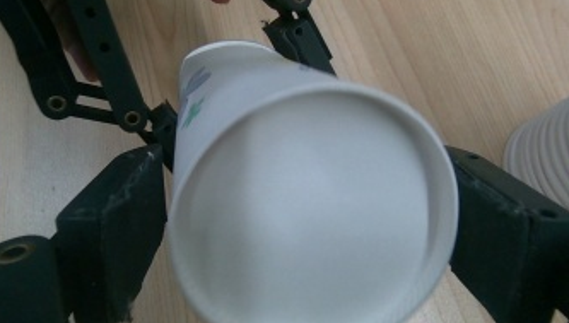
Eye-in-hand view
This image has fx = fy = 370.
Query: how much farther is the spot at pixel (171,45) compared to the spot at pixel (501,234)
A rough figure will do.
Result: roughly 0.14 m
Query: how much farther is the spot at pixel (446,72) compared to the spot at pixel (50,88)
A rough figure will do.
Result: roughly 0.11 m
Query: how much farther is the spot at pixel (176,320) compared to the spot at pixel (134,183)
A rough figure will do.
Result: roughly 0.09 m
Query: From the camera, how far is the spot at pixel (361,36)? A rough figure will do.
Result: roughly 0.22 m
Query: need distance the spot at pixel (361,36) to the spot at pixel (501,234)
A rough figure will do.
Result: roughly 0.17 m
